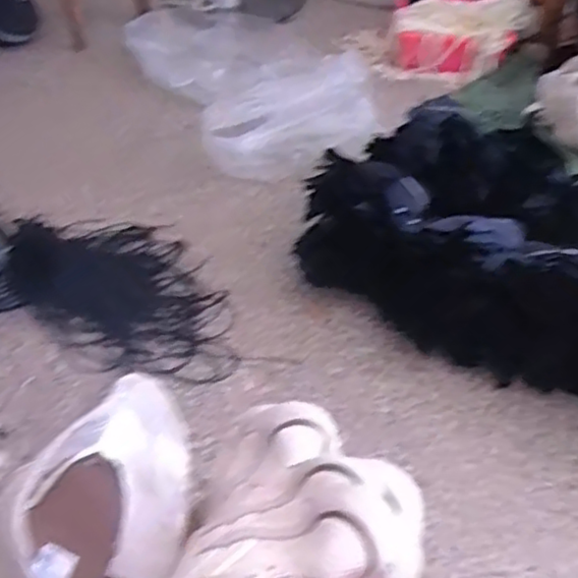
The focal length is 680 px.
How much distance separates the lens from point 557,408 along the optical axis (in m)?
1.12

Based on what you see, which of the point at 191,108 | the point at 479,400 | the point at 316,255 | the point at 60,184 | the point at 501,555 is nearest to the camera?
the point at 501,555

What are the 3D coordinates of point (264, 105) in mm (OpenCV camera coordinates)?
(-54, -399, 1470)

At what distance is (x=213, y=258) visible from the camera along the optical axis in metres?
1.33

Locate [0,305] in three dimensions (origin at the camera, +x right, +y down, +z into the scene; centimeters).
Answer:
(-50.8, 2.9, 121.8)

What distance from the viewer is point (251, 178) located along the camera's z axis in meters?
1.43

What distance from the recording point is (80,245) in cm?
130.3

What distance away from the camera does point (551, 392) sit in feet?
3.70

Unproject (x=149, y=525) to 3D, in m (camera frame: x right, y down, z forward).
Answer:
(-0.108, 0.183, 0.542)

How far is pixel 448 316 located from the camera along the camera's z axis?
114.3 centimetres

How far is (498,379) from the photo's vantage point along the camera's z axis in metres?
1.14

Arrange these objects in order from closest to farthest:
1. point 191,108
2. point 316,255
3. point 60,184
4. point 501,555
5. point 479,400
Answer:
point 501,555, point 479,400, point 316,255, point 60,184, point 191,108

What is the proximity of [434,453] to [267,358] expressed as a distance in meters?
0.32

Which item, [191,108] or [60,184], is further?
[191,108]

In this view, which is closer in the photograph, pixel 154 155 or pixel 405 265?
pixel 405 265

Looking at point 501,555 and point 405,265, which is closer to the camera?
point 501,555

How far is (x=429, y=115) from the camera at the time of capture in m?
1.29

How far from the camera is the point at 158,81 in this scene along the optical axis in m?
1.62

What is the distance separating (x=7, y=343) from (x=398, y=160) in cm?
78.5

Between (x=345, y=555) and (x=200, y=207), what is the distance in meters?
1.05

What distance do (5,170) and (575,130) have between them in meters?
1.26

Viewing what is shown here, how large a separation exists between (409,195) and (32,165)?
80.2 cm

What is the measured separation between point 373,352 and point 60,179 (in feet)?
2.46
